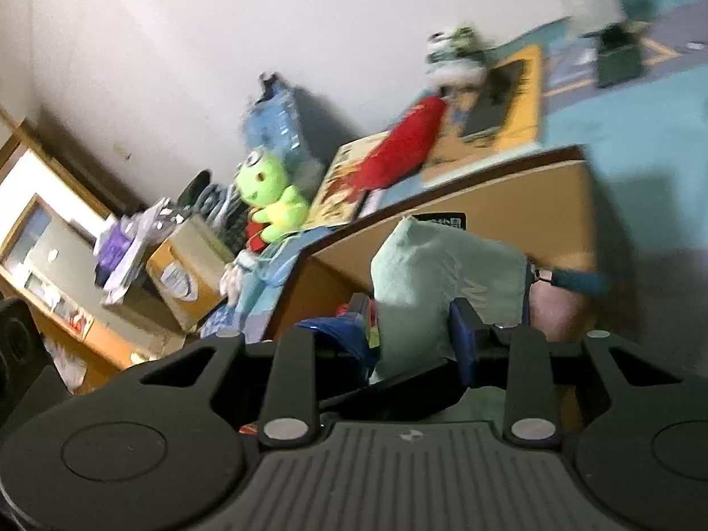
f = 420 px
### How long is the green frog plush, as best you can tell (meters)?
Estimated 0.166 meters.

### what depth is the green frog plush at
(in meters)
About 0.738 meters.

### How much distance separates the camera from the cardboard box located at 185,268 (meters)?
0.797 meters from the camera.

